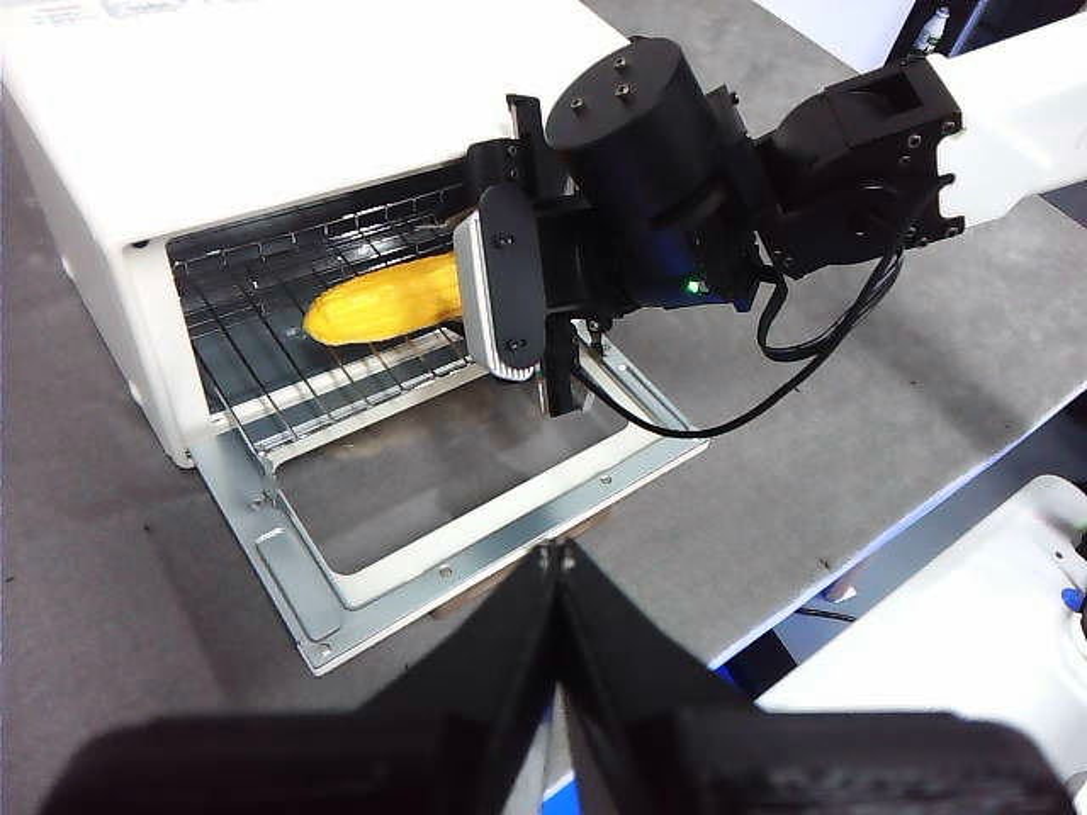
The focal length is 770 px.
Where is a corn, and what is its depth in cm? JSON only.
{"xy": [377, 306], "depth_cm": 43.6}
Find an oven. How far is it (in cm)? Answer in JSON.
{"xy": [257, 102], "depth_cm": 39.6}
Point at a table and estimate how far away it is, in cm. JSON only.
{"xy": [102, 579], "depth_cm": 43.1}
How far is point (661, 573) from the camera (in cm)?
49.7
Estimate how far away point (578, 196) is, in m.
0.329
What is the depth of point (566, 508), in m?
0.467
